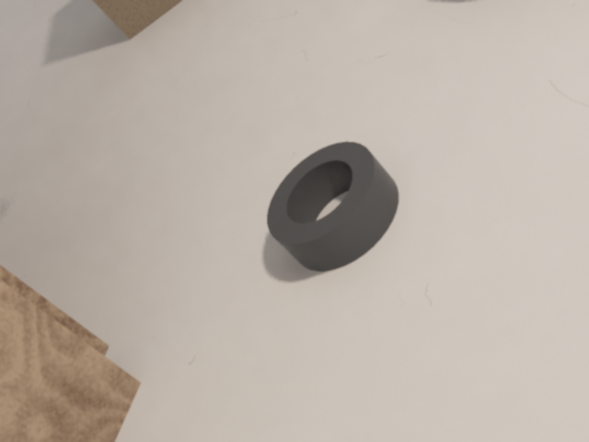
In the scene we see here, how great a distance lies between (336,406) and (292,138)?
16.2 centimetres

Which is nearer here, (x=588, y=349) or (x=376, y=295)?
(x=588, y=349)

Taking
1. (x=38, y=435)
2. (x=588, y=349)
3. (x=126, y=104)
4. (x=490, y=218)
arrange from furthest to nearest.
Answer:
(x=126, y=104) → (x=38, y=435) → (x=490, y=218) → (x=588, y=349)

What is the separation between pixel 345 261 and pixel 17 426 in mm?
139

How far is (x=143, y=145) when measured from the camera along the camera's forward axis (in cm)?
52.8

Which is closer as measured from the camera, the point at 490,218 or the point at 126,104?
the point at 490,218

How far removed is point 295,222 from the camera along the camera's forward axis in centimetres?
36.8

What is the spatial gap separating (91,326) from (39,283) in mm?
76

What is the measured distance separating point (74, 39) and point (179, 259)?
14.04 inches

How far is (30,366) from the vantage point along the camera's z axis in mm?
347

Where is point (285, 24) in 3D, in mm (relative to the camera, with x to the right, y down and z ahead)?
(-5, -112, 514)

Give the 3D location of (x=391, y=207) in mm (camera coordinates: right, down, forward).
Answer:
(38, -5, 353)

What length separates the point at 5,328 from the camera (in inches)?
13.41

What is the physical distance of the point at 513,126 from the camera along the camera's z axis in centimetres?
34.5

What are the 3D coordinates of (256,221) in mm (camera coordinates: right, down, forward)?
(-17, 0, 410)

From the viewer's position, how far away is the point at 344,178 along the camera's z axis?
14.81 inches

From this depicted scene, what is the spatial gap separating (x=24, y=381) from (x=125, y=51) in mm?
345

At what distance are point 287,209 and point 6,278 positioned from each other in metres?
0.116

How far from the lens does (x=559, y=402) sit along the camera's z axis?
261mm

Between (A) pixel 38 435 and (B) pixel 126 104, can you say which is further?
(B) pixel 126 104

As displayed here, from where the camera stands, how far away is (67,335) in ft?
1.184

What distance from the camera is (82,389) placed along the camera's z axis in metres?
0.363

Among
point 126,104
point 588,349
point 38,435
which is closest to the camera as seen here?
point 588,349
